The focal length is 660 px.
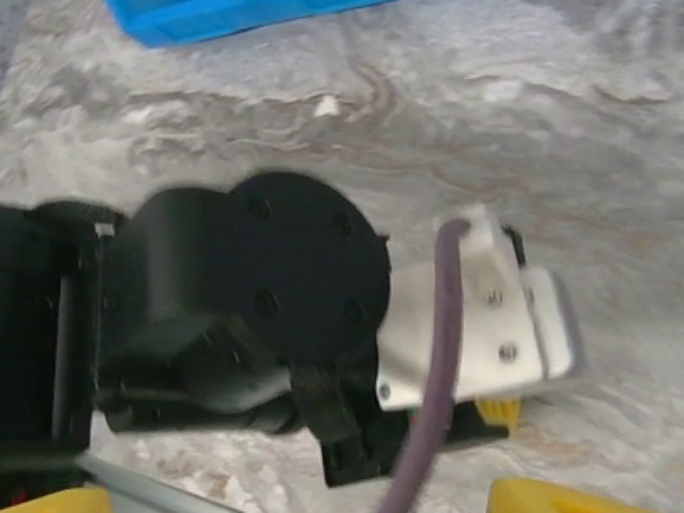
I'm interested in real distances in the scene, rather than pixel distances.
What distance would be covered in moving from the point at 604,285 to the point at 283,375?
0.23 meters

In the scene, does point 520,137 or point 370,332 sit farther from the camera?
point 520,137

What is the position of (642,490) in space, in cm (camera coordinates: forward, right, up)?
(31.2, 13.9, -10.9)

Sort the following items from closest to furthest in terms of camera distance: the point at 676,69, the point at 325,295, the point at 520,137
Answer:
the point at 325,295 → the point at 676,69 → the point at 520,137

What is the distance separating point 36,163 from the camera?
2.289ft

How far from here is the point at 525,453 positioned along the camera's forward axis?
0.34 m

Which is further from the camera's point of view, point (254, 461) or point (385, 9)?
point (385, 9)

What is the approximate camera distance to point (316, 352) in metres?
0.17

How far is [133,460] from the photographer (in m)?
0.49

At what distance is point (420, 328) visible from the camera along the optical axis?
0.23m

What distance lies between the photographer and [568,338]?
0.728 ft

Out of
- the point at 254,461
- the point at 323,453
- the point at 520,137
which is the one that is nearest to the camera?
the point at 323,453

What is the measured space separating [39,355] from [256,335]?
0.261 ft

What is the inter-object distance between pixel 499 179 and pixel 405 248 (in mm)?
70

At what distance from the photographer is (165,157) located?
577 millimetres

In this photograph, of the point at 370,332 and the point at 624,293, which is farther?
the point at 624,293

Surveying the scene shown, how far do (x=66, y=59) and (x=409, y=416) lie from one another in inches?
25.48

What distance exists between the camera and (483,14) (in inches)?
17.30

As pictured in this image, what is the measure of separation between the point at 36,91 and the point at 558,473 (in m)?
0.69

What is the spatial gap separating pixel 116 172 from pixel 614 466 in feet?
1.59

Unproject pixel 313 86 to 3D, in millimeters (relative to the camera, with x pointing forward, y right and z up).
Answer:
(503, -22, 129)

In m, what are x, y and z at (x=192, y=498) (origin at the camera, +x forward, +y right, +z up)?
(0.451, -0.105, -0.170)

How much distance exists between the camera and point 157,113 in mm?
603
